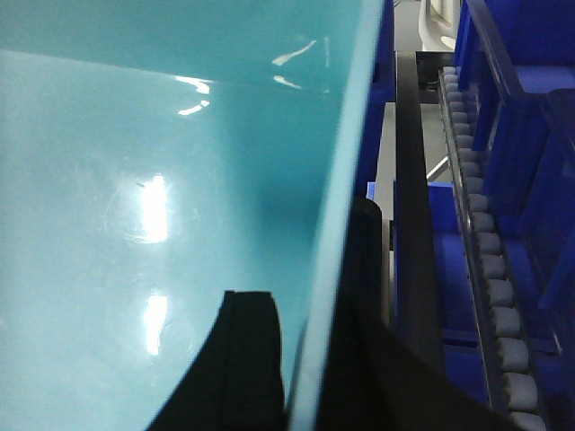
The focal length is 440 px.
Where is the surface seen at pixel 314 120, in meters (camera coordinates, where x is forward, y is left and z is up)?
(0.211, -0.013, 0.038)

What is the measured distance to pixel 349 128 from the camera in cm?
11.4

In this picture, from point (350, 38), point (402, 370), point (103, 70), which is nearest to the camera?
point (402, 370)

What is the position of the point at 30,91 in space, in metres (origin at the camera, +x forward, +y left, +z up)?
(0.206, 0.118, 0.051)

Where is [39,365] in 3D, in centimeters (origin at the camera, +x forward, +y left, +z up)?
(18.0, 9.9, -6.6)

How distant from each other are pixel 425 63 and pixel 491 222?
1.309 feet

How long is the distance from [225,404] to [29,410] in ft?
0.478

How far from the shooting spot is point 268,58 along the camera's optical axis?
7.99 inches

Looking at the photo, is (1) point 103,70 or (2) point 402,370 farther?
(1) point 103,70

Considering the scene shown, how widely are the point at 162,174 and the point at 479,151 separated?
547 millimetres

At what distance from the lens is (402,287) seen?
1.405 feet

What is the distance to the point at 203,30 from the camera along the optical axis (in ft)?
0.643

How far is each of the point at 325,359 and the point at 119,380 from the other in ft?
0.404

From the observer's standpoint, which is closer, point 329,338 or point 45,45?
point 329,338

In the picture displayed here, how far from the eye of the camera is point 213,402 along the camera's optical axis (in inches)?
2.78

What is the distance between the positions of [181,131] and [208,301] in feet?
0.261

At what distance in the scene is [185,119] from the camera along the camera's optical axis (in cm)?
21.0

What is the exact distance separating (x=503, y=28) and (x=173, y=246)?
724 mm

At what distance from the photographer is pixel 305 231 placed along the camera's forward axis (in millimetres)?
201

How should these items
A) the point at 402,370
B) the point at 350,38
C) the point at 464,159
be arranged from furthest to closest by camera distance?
1. the point at 464,159
2. the point at 350,38
3. the point at 402,370

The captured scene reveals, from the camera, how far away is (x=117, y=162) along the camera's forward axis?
199 millimetres

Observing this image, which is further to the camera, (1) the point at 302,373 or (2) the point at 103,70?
(2) the point at 103,70

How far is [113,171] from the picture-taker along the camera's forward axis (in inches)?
7.80
